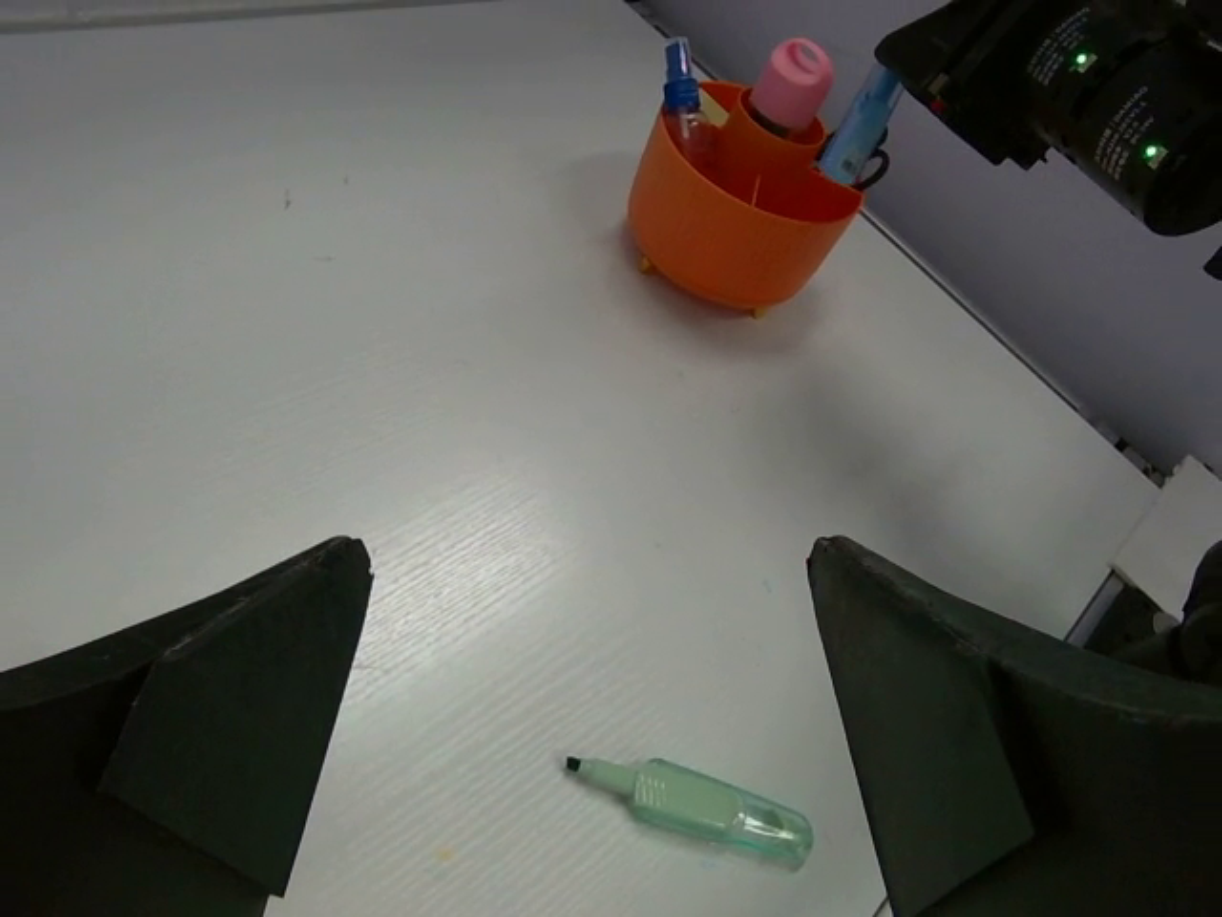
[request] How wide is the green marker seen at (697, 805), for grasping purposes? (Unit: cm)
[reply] 2.6 centimetres
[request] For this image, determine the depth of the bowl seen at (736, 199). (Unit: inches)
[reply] 17.5 inches or so.
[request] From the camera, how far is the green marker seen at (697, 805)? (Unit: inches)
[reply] Approximately 12.9 inches.
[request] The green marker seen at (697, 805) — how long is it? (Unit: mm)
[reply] It's about 122 millimetres long.
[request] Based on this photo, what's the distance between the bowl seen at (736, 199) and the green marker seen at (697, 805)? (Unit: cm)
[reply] About 33.2 centimetres.
